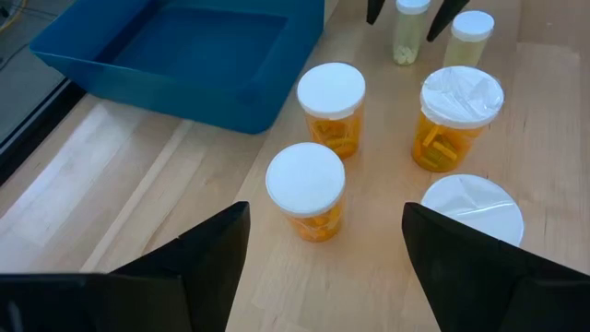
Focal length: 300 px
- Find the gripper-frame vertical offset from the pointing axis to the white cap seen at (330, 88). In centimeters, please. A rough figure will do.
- Up: 4 centimeters.
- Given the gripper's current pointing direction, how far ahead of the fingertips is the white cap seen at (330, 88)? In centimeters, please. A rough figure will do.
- 11 centimeters.
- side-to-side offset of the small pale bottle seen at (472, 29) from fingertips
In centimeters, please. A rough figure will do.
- Right: 12 centimeters.
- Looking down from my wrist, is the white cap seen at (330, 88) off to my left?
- No.
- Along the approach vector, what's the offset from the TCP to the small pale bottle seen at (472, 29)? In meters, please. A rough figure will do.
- 0.14 meters.
